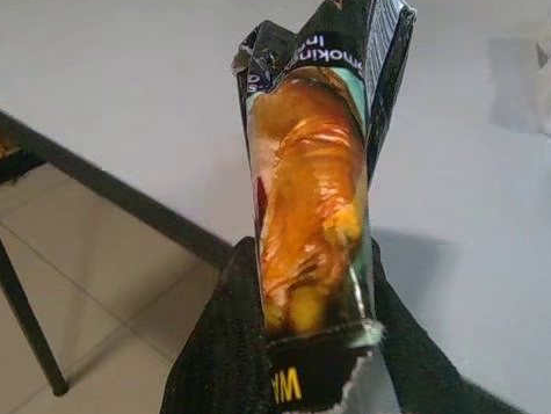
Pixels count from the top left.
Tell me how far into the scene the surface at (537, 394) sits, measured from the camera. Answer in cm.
12.7 cm
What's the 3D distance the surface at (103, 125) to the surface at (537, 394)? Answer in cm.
20.6 cm
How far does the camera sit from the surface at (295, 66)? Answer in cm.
7.7 cm
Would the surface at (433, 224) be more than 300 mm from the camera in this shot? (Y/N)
N
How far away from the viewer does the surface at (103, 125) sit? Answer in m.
0.229 m
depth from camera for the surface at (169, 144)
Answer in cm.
21.7 cm
